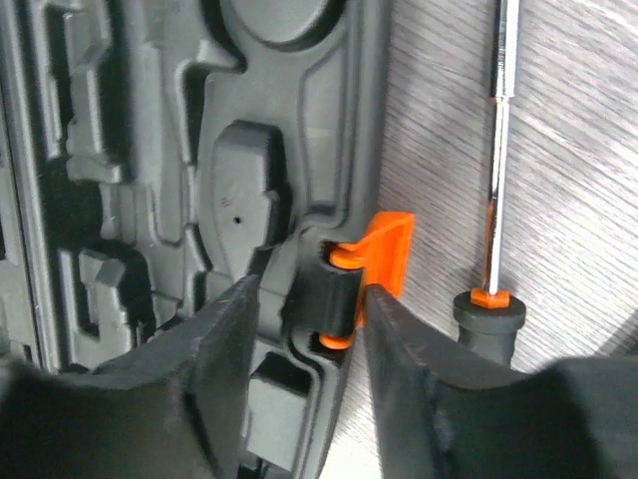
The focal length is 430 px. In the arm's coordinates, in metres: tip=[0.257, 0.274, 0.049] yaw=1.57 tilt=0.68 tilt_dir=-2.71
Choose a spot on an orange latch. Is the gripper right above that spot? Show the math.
Orange latch: pixel (385, 249)
Spot straight below the gripper: (307, 289)
Error right in the image ~ 0.025 m
Error up in the image ~ 0.013 m
Image right, in the arm's axes = (cos(yaw), sin(yaw)) = (cos(1.57), sin(1.57)) = (0.001, 1.000)
Image up, in the arm's axes = (-sin(yaw), cos(yaw)) = (-1.000, 0.001)
Move = error right * image right + error up * image up = 0.025 * (0.001, 1.000) + 0.013 * (-1.000, 0.001) = (-0.013, 0.025) m
Goal = tip + move = (0.257, 0.274) + (-0.013, 0.025) = (0.244, 0.299) m
Distance to move = sqrt((-0.013)**2 + 0.025**2) = 0.028 m
Lined up (within 0.02 m)? 0.028 >= 0.02, so no
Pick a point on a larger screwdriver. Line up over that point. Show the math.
Larger screwdriver: pixel (489, 309)
Spot straight below the gripper: (307, 289)
Error right in the image ~ 0.061 m
Error up in the image ~ -0.008 m
Image right, in the arm's axes = (cos(yaw), sin(yaw)) = (cos(1.57), sin(1.57)) = (0.001, 1.000)
Image up, in the arm's axes = (-sin(yaw), cos(yaw)) = (-1.000, 0.001)
Move = error right * image right + error up * image up = 0.061 * (0.001, 1.000) + (-0.008) * (-1.000, 0.001) = (0.008, 0.061) m
Goal = tip + move = (0.257, 0.274) + (0.008, 0.061) = (0.265, 0.335) m
Distance to move = sqrt(0.008**2 + 0.061**2) = 0.062 m
Lined up before the move (within 0.02 m)? 0.062 >= 0.02, so no
